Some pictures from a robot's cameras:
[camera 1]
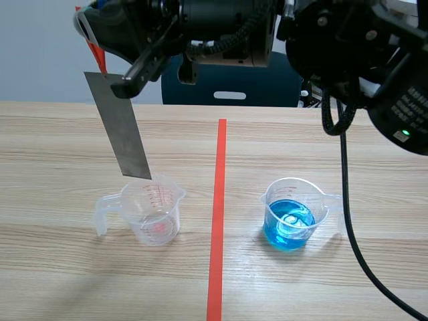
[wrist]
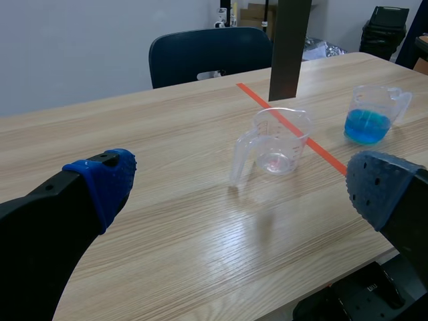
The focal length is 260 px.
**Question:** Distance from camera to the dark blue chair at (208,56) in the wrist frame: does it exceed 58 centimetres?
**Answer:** Yes

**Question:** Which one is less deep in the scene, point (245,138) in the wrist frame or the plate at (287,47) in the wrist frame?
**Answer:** The plate at (287,47) in the wrist frame

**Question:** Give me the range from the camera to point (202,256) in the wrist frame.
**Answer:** 32.5 centimetres

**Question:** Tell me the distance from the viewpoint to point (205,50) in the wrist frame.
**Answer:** 81.5 centimetres

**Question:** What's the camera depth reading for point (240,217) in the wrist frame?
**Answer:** 37.3 centimetres

